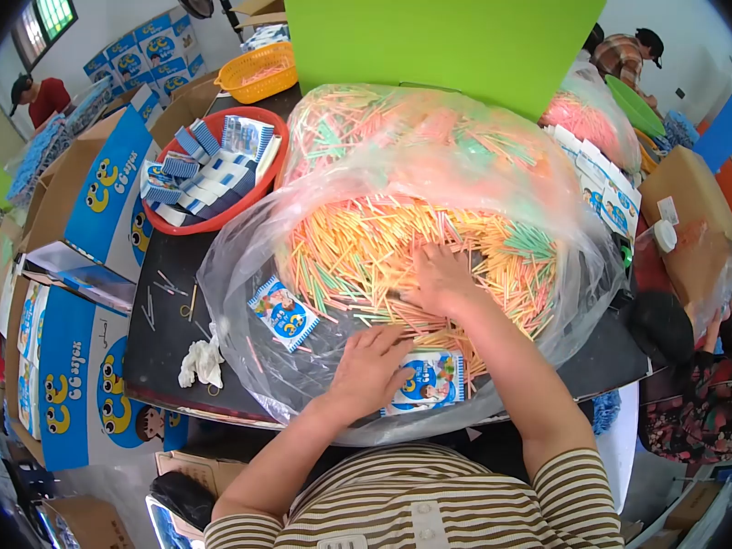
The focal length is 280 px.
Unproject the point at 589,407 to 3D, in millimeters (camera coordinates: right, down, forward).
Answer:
(438, 263, 381)

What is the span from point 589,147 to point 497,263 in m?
0.507

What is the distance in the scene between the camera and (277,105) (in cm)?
59.4

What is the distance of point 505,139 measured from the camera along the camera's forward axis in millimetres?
418

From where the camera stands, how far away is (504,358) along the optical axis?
0.910 feet

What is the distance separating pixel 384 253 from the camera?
0.442m

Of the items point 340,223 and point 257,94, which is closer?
point 340,223

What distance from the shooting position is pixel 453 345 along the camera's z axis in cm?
39.5

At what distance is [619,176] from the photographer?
497 mm

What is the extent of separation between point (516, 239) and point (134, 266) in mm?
709

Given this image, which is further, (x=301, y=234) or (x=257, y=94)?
(x=257, y=94)

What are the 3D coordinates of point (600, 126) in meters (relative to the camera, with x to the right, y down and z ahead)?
(0.630, -0.400, 0.484)

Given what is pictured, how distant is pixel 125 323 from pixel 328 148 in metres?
0.486

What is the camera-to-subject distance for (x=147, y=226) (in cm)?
44.2

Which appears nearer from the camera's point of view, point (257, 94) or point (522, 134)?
point (522, 134)

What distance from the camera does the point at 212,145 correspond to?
425mm

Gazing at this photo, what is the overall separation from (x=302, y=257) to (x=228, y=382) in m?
0.227

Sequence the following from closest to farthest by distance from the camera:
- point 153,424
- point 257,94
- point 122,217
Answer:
point 122,217, point 153,424, point 257,94

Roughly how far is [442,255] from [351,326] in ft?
0.549

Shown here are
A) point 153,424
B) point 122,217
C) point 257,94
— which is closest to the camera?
point 122,217

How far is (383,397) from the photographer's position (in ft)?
1.050

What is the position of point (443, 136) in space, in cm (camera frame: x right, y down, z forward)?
(12.5, -22.4, 40.8)

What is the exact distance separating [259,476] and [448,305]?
12.09 inches
